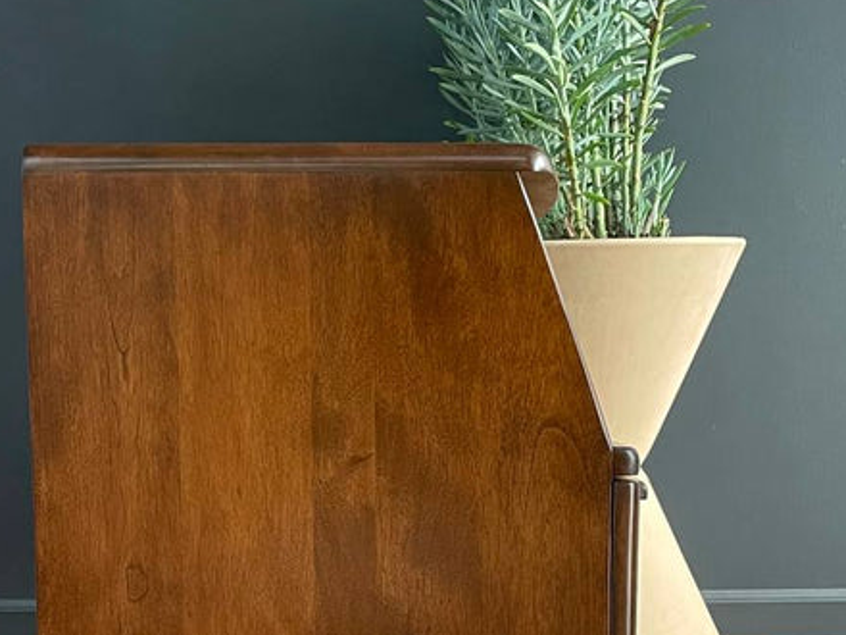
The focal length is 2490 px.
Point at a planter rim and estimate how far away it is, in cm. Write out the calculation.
Location: (654, 241)
Edges: (547, 243), (745, 239)
Size in the image = sqrt((745 - 547)^2 + (243 - 239)^2) = 198 px
Actual size: about 23.4 cm
Distance from the camera = focal length * actual size / size in the image = 2490 * 23.4 / 198 = 294.3 cm
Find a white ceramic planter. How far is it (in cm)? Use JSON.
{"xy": [635, 401], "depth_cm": 305.2}
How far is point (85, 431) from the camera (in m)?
1.879
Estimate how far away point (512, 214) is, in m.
1.852
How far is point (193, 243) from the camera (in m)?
1.857
